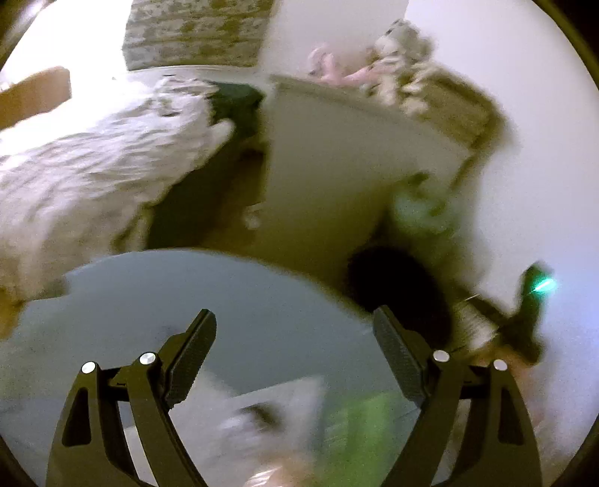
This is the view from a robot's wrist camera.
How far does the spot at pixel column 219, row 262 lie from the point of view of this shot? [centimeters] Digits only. 26.2
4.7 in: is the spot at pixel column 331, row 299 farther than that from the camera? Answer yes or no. Yes.
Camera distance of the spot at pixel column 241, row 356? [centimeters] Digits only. 19.5
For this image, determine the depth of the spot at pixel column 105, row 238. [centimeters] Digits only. 35.8
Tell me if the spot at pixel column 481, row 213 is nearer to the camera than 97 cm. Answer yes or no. Yes.
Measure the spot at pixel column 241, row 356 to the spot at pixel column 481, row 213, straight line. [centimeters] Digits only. 67.2
